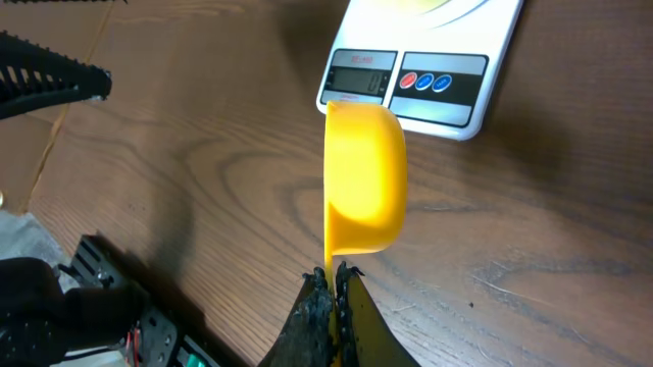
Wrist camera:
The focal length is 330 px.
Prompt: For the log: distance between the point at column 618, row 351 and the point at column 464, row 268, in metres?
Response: Somewhere around 0.086 metres.

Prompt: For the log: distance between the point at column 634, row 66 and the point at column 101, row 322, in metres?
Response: Somewhere around 0.496 metres.

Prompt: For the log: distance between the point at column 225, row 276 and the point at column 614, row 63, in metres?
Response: Somewhere around 0.368 metres.

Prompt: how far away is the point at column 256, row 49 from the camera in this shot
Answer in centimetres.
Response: 42.1 centimetres, roughly.

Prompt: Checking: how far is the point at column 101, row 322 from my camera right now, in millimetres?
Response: The point at column 101, row 322 sits about 340 millimetres away.

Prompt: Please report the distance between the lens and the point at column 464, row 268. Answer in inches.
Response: The depth is 9.0 inches.

